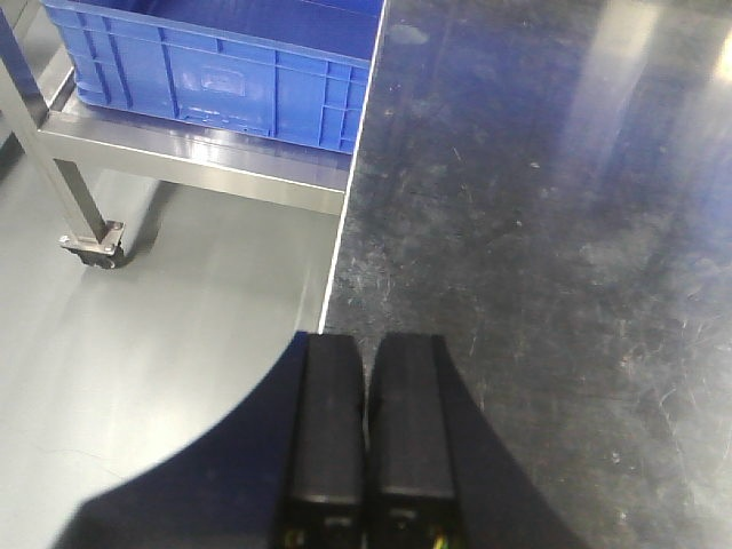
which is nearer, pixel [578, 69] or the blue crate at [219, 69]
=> Pixel [578, 69].
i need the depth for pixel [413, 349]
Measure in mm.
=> 108 mm.
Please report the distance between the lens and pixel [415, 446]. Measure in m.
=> 0.084 m.
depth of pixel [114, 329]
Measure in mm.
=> 1090 mm.
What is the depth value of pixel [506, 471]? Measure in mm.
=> 79 mm.
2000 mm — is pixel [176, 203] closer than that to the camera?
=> Yes.
